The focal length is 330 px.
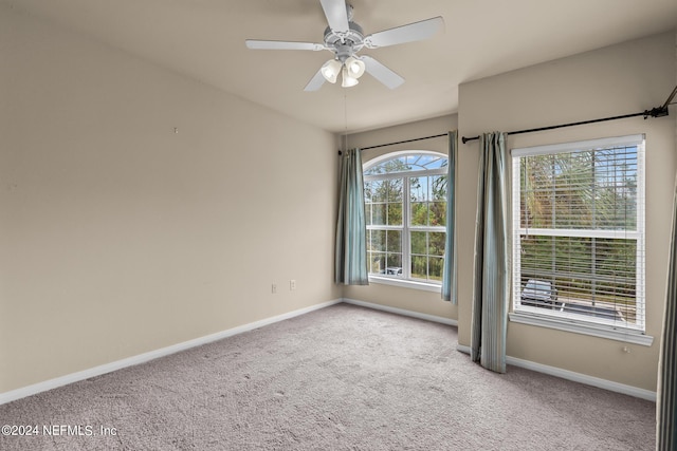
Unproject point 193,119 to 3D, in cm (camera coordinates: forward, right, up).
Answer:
(322, -143, 104)

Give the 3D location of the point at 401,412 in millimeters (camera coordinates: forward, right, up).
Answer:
(2205, 425, -1263)

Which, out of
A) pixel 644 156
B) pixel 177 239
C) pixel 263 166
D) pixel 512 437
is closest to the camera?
pixel 512 437

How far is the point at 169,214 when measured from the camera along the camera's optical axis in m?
3.06

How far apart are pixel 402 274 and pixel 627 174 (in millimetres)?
2731

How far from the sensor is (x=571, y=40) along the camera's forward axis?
2.43 meters

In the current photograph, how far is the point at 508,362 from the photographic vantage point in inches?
116

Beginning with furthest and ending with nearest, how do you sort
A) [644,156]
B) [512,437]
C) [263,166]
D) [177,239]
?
[263,166] > [177,239] > [644,156] > [512,437]

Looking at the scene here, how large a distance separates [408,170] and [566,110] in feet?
7.00

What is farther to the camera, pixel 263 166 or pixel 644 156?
pixel 263 166

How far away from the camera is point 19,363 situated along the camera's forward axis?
2252 millimetres

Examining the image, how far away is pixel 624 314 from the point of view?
2504 millimetres

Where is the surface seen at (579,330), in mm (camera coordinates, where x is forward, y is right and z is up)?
(2641, 1944, -846)

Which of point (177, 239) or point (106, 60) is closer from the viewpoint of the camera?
point (106, 60)

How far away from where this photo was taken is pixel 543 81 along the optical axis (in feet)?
9.13

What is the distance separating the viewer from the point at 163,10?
215cm

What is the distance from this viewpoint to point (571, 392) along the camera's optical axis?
2471mm

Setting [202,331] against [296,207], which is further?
[296,207]

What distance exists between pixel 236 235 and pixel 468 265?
247 centimetres

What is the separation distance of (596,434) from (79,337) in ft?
11.9

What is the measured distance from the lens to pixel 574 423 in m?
2.10

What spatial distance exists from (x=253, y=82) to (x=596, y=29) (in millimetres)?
2808

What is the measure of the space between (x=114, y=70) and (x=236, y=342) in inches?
106
